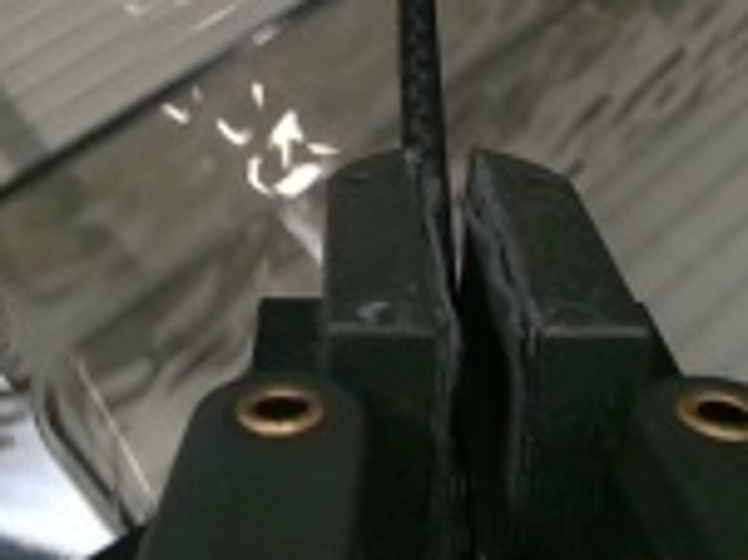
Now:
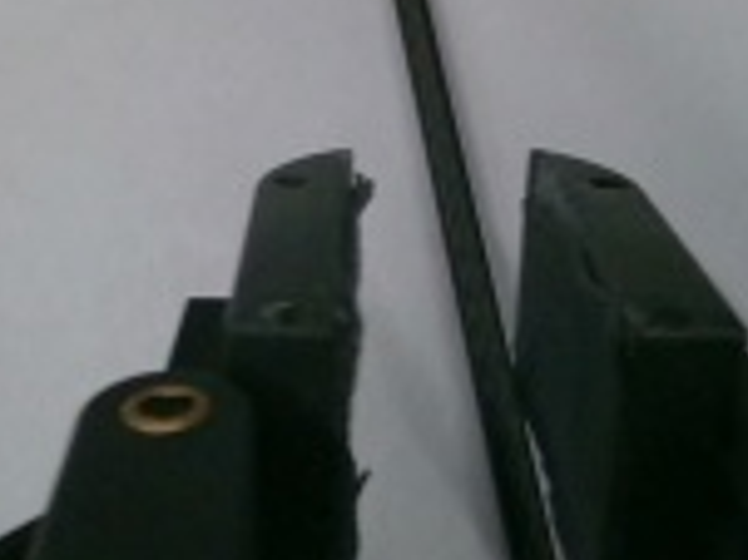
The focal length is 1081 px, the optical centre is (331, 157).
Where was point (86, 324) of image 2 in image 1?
out of view
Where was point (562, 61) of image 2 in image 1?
out of view
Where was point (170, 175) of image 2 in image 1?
out of view
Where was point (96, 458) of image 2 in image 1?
on the gripper
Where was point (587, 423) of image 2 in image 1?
on the gripper
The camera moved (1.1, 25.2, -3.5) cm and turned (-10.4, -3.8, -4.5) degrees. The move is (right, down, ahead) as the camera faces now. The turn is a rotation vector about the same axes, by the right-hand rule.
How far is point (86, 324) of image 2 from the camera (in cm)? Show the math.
Same point in image 1: out of view, so can't triangulate
Estimated depth ≈ 14.2 cm
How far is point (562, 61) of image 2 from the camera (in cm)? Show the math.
Same point in image 1: out of view, so can't triangulate
Estimated depth ≈ 15.2 cm
